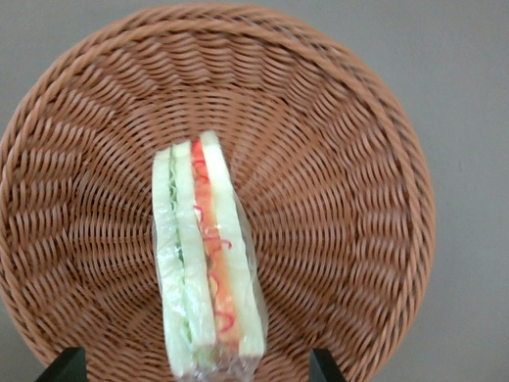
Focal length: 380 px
**Question:** Which half of the photo would a careless crop have to discard to lose the part of the basket seen at (353, 188), right or left?
A) right B) left
**Answer:** A

**Question:** If the camera had to dodge the basket seen at (353, 188), which way should it dodge, right or left?
A) left B) right
**Answer:** A

